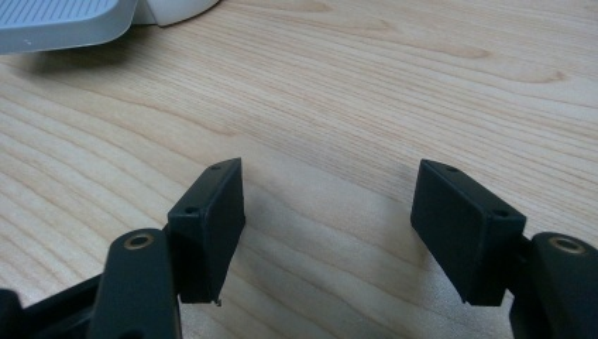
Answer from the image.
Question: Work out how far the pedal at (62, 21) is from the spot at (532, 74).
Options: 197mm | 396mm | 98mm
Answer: 197mm

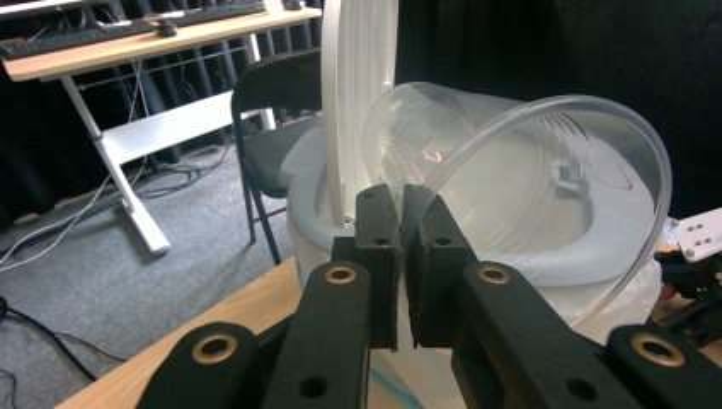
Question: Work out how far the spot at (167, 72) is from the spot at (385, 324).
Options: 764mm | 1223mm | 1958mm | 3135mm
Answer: 1958mm

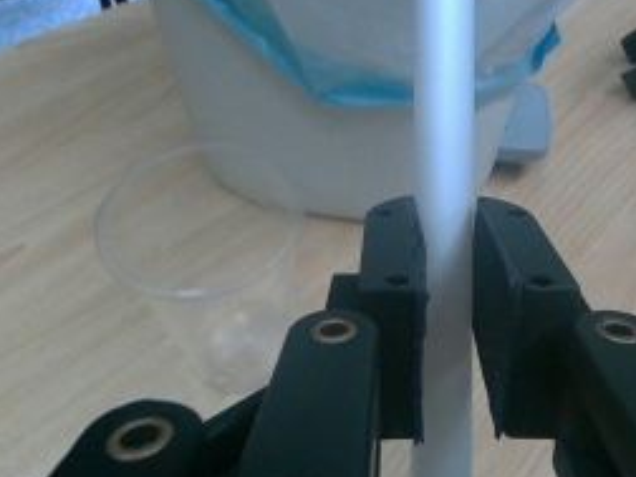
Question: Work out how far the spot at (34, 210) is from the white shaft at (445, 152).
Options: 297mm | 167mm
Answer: 297mm

